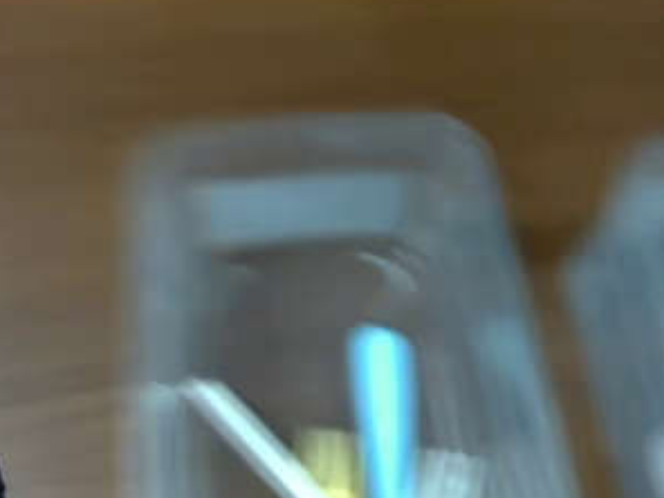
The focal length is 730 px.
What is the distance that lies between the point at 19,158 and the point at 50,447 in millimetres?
145

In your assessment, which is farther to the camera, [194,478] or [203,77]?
[203,77]

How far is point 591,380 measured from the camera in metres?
0.34

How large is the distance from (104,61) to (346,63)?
131 mm

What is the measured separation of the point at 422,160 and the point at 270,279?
10.3cm

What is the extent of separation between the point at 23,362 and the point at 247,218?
0.389 ft

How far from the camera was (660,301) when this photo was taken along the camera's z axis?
35.7cm

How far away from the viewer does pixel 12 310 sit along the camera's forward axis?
338mm

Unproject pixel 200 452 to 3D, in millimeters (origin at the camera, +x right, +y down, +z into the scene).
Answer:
(-56, 87, 318)

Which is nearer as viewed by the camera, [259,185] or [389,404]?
[259,185]

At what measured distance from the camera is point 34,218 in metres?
0.36

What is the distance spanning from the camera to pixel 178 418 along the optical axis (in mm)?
323

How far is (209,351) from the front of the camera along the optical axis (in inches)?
13.19

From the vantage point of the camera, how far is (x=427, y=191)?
30.7 cm

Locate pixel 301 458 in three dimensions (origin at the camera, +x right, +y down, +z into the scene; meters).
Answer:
(-0.013, 0.091, 0.319)

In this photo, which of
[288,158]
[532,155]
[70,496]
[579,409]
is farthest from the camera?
[532,155]

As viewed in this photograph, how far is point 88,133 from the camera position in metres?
0.38

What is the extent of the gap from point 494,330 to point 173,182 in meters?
0.17

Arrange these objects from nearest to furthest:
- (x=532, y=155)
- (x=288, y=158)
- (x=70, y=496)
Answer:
(x=288, y=158) → (x=70, y=496) → (x=532, y=155)

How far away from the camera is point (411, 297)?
35.0 centimetres

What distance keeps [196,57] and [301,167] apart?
0.14m

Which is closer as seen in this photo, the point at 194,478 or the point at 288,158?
the point at 288,158

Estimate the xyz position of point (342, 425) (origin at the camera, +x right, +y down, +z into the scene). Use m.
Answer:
(0.005, 0.078, 0.325)
